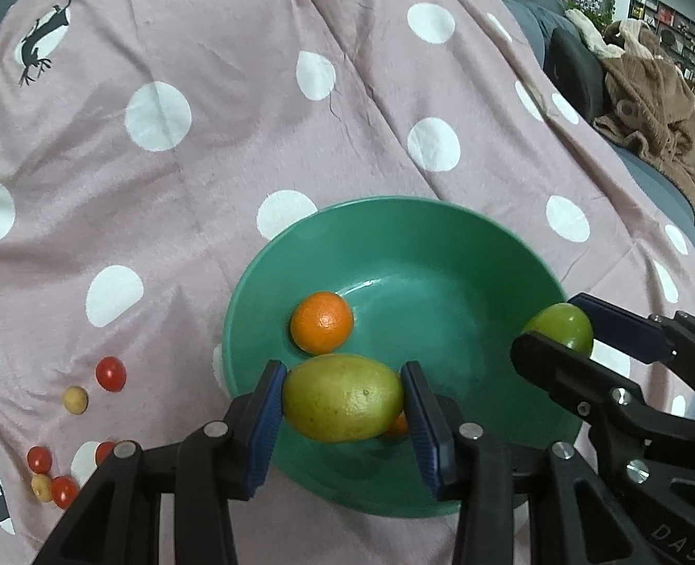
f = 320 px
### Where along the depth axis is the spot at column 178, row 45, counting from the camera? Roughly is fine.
About 20 centimeters

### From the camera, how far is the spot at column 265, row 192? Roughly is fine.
About 34 centimeters

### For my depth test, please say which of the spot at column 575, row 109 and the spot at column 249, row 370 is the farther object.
The spot at column 575, row 109

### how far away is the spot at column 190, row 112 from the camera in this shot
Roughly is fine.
About 25 centimeters

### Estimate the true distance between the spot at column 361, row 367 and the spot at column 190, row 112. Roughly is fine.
About 29 centimeters

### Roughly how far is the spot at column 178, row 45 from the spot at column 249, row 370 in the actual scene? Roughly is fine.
About 29 centimeters

